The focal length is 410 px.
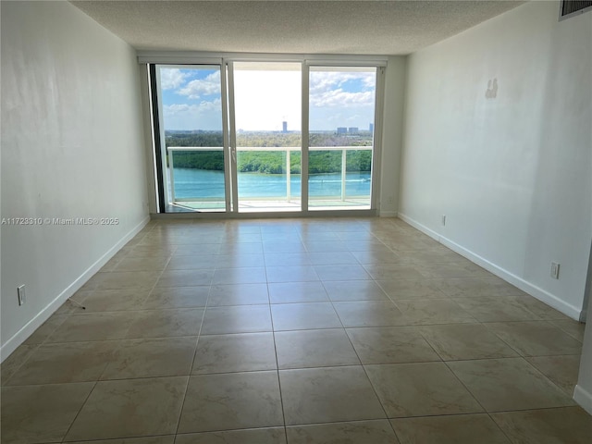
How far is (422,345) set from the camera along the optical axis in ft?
8.05

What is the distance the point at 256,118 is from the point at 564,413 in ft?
17.2

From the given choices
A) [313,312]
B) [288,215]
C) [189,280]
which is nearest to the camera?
[313,312]

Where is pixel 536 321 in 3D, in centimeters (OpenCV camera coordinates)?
(163, 68, 277)

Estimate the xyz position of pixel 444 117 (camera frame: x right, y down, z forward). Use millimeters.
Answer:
(1697, -1190, 4660)

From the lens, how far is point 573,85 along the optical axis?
277cm

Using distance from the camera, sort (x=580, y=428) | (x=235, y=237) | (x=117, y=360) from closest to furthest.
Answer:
1. (x=580, y=428)
2. (x=117, y=360)
3. (x=235, y=237)

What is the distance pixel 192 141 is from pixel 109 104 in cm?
171

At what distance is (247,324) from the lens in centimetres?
272

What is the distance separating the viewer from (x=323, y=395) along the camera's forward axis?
1.99m

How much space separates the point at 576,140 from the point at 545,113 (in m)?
0.40

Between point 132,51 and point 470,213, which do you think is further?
point 132,51

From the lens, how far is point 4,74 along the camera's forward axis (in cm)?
235

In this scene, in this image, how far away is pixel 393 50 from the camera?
5.34m

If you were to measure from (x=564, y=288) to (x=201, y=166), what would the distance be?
476 cm

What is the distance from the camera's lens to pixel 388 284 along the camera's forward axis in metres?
3.45

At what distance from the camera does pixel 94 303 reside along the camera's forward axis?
3.07 m

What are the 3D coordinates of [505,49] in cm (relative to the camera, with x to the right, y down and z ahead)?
(181, -149, 353)

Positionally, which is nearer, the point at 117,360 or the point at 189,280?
the point at 117,360

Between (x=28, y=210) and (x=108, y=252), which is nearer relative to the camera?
(x=28, y=210)

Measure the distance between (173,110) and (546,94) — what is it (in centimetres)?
462

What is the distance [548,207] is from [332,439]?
2.39m

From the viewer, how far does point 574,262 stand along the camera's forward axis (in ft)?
9.13
